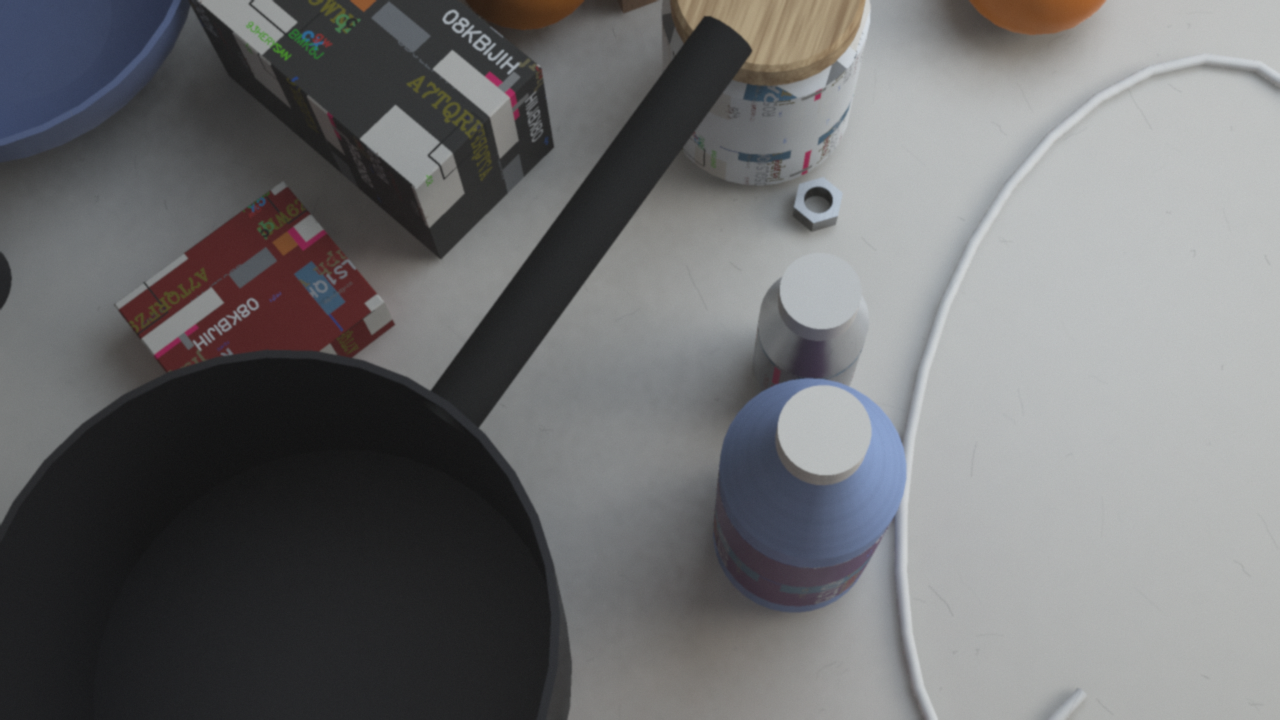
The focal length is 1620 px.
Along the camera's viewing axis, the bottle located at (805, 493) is 53.6cm out.
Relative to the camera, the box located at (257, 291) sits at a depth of 67.4cm.
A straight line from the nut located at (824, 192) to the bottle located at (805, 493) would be 21.0cm long.
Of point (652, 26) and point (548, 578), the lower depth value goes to point (548, 578).
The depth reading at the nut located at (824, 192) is 70.8cm.
